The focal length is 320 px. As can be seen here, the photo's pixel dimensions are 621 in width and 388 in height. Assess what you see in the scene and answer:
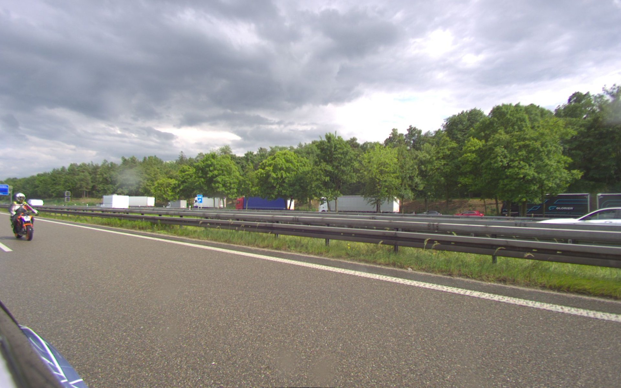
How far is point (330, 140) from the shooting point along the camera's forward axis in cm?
4593

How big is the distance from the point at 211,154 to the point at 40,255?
180 ft

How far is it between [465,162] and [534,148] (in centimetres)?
606

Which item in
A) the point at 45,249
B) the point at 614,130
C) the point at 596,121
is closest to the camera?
the point at 45,249

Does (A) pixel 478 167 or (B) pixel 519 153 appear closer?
(B) pixel 519 153

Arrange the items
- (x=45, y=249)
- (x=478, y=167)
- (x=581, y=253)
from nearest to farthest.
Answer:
(x=581, y=253) → (x=45, y=249) → (x=478, y=167)

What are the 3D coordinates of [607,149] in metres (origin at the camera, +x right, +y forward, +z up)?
(42.34, 45.30, 5.97)

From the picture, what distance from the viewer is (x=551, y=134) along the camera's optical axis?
30277 mm

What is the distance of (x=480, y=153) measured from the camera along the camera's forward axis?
3312 centimetres

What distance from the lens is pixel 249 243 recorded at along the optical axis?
390 inches

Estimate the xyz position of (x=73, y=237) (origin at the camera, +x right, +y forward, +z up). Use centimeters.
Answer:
(-945, 1315, -175)

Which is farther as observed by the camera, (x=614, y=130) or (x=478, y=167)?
(x=614, y=130)

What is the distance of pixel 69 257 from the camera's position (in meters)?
8.40

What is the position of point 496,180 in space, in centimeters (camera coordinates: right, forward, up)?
(1899, 3208, 115)

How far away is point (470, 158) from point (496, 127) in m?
4.81

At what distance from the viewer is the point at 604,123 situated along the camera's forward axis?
4653 centimetres

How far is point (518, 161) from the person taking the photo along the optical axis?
103 ft

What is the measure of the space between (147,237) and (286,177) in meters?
37.3

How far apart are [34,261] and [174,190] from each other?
207ft

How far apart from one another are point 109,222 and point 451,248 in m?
18.2

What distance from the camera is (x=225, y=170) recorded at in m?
60.9

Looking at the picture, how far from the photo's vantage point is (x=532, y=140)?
29312 millimetres

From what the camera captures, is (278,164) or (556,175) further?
(278,164)
